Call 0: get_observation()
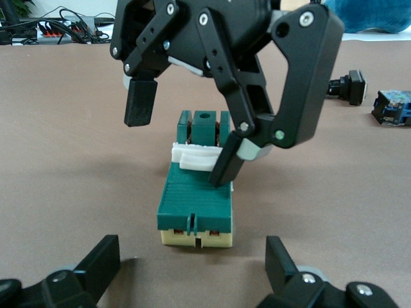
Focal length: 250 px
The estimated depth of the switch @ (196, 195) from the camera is 151mm.
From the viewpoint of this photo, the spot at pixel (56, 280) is 103mm away.
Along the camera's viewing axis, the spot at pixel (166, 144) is 256mm out.
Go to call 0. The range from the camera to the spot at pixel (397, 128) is 279mm.
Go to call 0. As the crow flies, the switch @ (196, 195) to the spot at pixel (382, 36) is 898mm.
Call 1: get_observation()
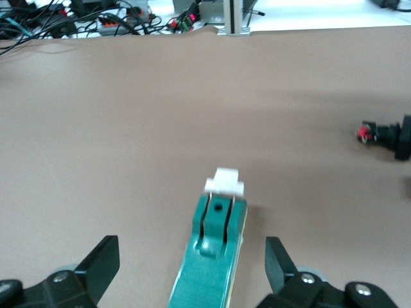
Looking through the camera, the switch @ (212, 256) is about 212mm away.
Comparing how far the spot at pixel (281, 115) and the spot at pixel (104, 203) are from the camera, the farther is the spot at pixel (281, 115).
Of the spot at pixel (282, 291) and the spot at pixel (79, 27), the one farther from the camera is the spot at pixel (79, 27).
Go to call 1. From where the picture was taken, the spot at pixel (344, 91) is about 409mm away.
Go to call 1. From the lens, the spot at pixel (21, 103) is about 498mm away.
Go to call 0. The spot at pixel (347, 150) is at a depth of 245mm.
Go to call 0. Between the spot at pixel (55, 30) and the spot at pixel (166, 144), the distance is 675mm.
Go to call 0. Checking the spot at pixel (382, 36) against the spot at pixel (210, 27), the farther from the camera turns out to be the spot at pixel (382, 36).
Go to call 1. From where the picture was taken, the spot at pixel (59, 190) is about 325mm away.
